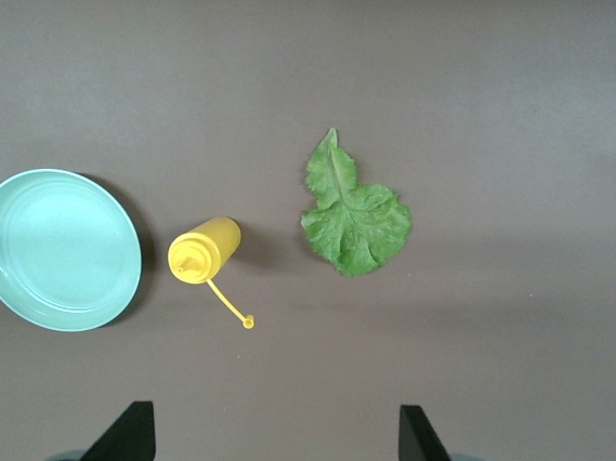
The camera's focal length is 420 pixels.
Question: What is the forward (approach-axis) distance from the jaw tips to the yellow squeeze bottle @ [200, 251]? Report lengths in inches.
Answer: 8.2

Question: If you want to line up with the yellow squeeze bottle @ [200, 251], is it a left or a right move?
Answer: left

